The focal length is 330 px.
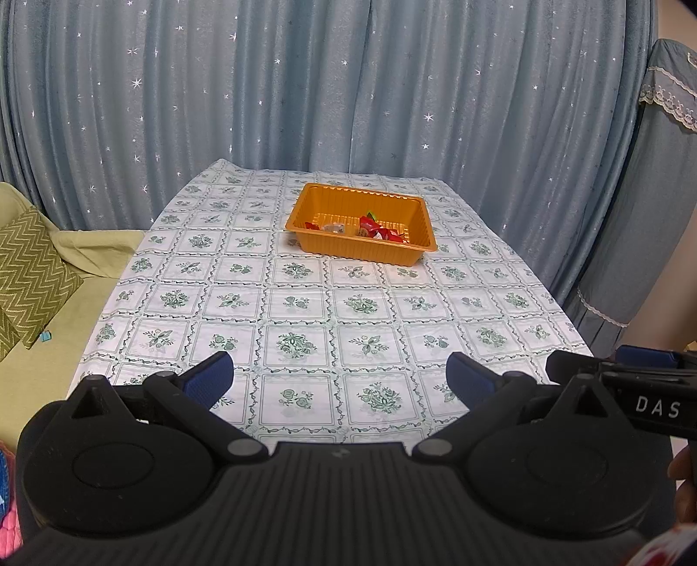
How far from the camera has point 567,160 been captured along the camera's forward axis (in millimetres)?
1106

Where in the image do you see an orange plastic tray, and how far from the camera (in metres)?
(362, 253), 0.599 metres

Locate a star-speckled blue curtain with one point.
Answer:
(304, 96)

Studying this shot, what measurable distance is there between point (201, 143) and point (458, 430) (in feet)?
3.615

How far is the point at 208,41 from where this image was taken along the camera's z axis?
0.731 m

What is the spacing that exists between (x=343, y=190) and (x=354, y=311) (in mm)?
328

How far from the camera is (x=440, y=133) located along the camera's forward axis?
0.976m

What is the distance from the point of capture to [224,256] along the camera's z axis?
1.920 ft

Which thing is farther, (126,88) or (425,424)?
(126,88)

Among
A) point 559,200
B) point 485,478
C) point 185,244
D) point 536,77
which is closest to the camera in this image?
point 485,478

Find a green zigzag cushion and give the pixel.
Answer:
(30, 270)

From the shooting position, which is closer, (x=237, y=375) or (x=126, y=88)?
(x=237, y=375)

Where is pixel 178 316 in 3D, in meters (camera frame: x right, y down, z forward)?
(-0.243, 0.062, 0.448)

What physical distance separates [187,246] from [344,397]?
0.433 metres

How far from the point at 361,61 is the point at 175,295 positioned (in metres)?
0.830

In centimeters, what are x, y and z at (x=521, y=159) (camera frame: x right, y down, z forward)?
(67.1, -42.8, 101.1)

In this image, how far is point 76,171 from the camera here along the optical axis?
0.880m

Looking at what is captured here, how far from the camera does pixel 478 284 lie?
58.8cm

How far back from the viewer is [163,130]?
0.883 m

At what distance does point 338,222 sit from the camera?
2.367 feet
